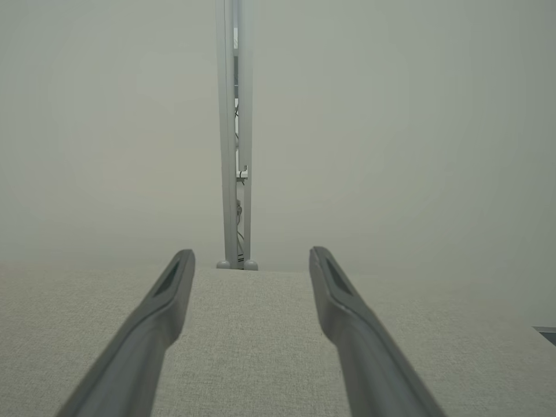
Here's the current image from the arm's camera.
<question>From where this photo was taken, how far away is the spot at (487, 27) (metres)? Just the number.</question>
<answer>0.621</answer>
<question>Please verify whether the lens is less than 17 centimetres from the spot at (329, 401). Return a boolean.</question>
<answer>false</answer>
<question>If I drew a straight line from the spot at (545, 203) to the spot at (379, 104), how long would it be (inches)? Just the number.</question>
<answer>18.0</answer>
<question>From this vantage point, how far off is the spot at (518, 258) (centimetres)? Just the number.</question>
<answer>74.7</answer>
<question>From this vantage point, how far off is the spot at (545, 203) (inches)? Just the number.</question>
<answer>27.9</answer>
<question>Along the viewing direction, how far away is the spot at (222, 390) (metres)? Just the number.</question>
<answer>0.237</answer>
